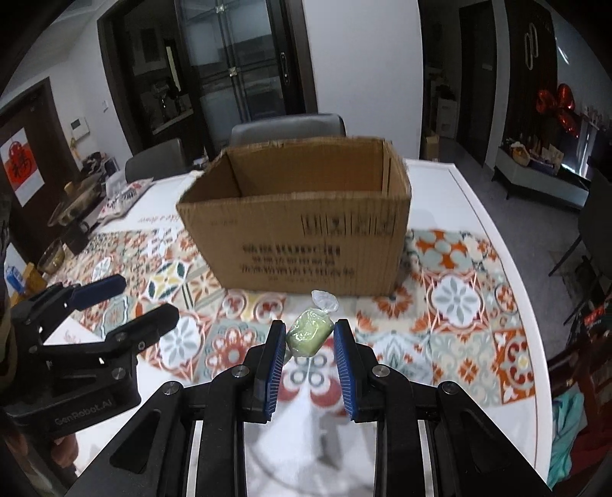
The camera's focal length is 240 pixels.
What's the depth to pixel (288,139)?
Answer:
62.5 cm
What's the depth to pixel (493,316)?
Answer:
23.9 cm
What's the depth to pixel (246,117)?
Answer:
130.6 cm
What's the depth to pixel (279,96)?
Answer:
117.4 cm
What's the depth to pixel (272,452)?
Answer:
17.9 cm
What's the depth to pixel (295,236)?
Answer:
22.3 cm
